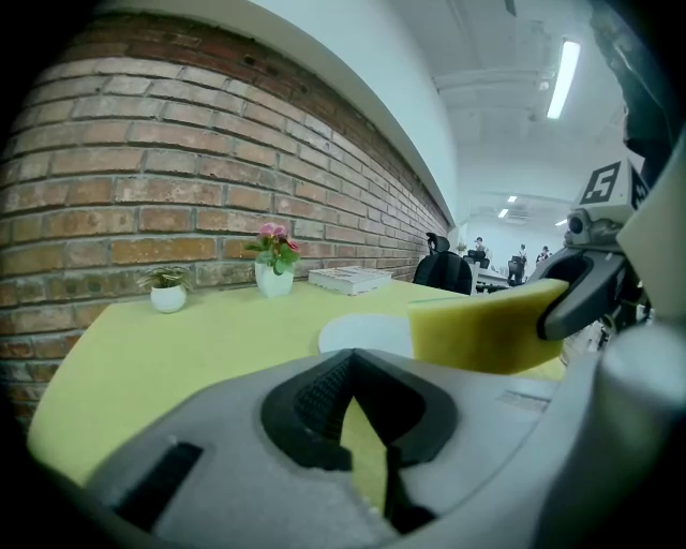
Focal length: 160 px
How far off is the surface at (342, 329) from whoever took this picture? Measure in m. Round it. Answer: 0.21 metres.
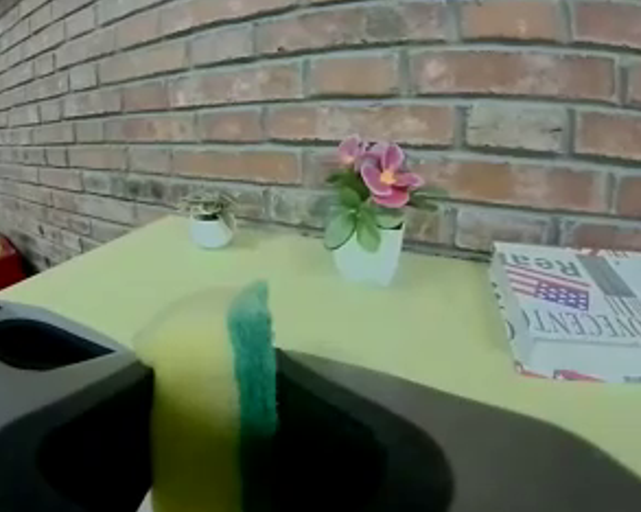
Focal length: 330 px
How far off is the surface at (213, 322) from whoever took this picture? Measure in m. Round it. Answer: 0.09 metres.
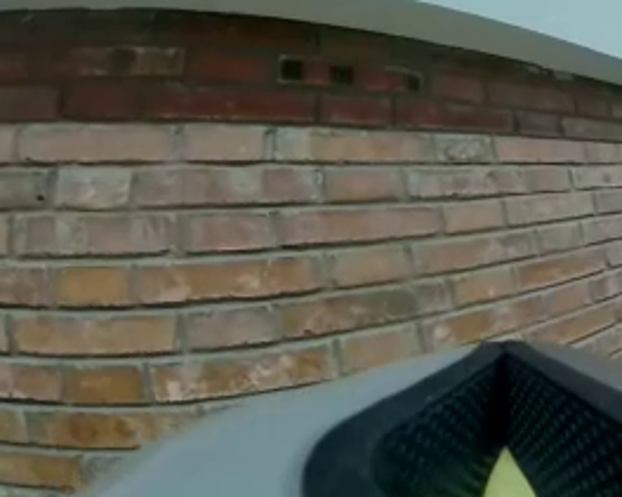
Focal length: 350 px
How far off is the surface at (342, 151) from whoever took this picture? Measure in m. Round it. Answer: 0.51 metres.
